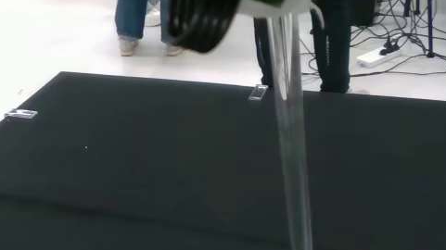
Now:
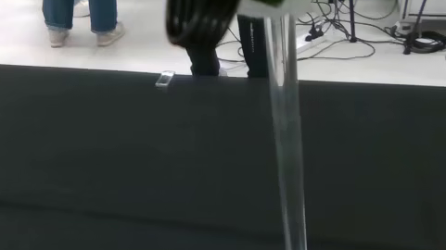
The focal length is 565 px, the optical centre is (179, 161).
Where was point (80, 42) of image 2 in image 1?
[149, 51]
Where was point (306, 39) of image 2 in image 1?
[380, 53]
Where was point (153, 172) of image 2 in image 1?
[254, 188]
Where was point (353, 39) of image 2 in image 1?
[431, 54]
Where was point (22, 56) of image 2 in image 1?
[94, 64]
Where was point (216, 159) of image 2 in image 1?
[319, 177]
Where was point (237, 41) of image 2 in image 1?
[309, 53]
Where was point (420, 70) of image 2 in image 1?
out of view
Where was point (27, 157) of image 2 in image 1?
[126, 167]
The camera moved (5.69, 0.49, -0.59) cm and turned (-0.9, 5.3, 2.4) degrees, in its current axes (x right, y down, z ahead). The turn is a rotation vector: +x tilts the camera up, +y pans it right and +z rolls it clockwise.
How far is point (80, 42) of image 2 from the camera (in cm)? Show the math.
Match in image 1: (149, 51)
Lens distortion: small
Corrected for the turn = (149, 51) rotated by (0.9, -5.3, -2.4) degrees = (91, 43)
Parallax in x = 91 − 80 = 11 px
Pixels from centre = 91 − 179 = -88 px
Depth = (focal length × move right − pixels from centre × move ahead) ÷ parallax = (565 × 5.69 − (-88) × (-0.59)) ÷ 11 = (3214.85 − 51.92) ÷ 11 = 3162.93 ÷ 11 = 287.5 cm
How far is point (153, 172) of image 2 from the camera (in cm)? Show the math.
Match in image 1: (254, 188)
Lens distortion: small
Corrected for the turn = (254, 188) rotated by (0.9, -5.3, -2.4) degrees = (202, 177)
Parallax in x = 202 − 153 = 49 px
Pixels from centre = 202 − 179 = 23 px
Depth = (focal length × move right − pixels from centre × move ahead) ÷ parallax = (565 × 5.69 − 23 × (-0.59)) ÷ 49 = (3214.85 − (-13.57)) ÷ 49 = 3228.42 ÷ 49 = 65.9 cm
